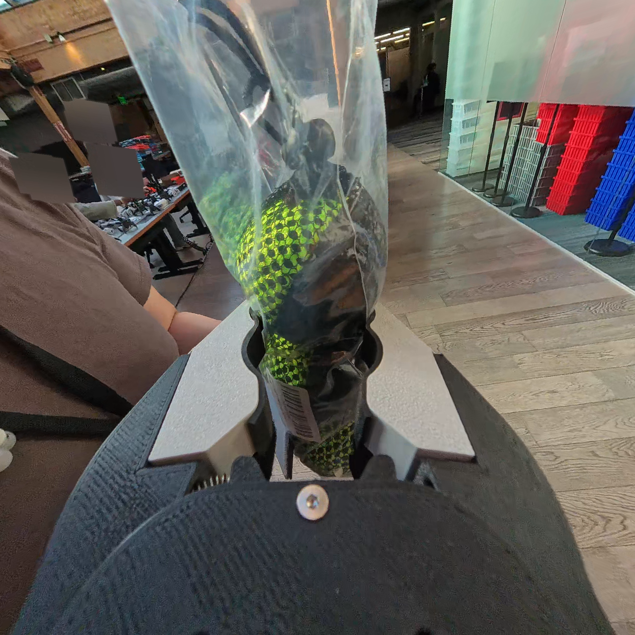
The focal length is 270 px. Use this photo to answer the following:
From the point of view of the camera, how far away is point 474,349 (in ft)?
5.218

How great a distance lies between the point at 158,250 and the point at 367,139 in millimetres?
3603

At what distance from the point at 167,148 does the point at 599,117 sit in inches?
203.79

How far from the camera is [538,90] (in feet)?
7.061

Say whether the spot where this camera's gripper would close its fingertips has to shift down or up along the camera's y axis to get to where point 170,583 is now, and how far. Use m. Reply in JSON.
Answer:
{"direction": "down", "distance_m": 0.054}

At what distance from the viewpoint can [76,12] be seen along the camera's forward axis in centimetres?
499.7

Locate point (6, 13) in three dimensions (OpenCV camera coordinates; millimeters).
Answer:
(-5781, -5646, 4951)

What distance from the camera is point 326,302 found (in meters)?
0.095

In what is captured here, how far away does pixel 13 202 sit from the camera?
220 millimetres

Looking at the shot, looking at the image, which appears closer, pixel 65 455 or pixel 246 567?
pixel 246 567

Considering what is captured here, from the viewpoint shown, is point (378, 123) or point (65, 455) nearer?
point (378, 123)

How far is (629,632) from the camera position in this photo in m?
0.763

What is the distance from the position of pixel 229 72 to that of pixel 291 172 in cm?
3.0

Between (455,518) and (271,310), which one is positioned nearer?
(455,518)

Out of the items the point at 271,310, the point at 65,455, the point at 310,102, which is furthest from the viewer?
the point at 65,455

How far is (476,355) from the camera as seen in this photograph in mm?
1558

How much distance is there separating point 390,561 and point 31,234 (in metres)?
0.315

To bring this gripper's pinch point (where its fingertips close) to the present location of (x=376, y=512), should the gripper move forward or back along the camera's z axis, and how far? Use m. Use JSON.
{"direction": "back", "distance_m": 0.104}

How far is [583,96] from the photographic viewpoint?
1810 mm

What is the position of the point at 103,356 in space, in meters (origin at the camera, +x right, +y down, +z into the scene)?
(-0.187, 0.034, 0.233)

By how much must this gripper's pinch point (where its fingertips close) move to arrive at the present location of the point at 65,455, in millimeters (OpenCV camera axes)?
(-186, 116, 45)

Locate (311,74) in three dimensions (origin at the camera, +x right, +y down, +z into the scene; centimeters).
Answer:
(-0.2, -6.8, 7.5)

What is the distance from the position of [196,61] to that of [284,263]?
0.195 feet

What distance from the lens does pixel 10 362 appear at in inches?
7.23

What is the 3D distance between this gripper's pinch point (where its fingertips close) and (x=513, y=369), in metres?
1.704

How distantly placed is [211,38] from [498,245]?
2870mm

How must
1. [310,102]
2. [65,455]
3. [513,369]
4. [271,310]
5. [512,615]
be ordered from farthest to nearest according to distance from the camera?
[513,369], [65,455], [271,310], [310,102], [512,615]
